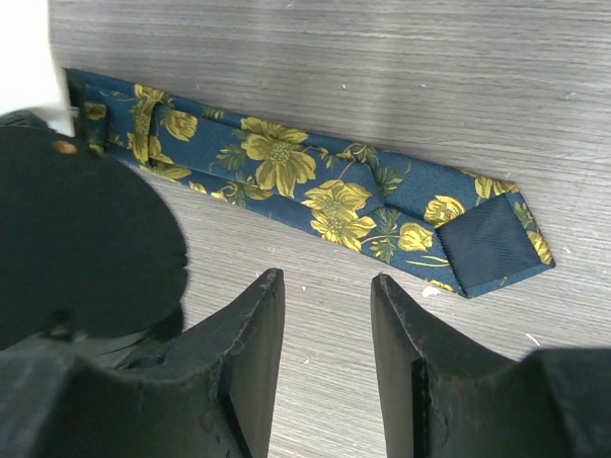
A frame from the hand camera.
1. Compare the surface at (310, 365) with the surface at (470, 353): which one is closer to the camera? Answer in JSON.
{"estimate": "surface at (470, 353)"}
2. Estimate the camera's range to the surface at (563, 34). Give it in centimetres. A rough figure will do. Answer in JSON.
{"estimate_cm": 20}
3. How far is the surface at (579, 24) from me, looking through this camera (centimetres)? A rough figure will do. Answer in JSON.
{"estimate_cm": 20}
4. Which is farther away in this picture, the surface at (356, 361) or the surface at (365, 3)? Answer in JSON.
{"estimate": "surface at (356, 361)"}
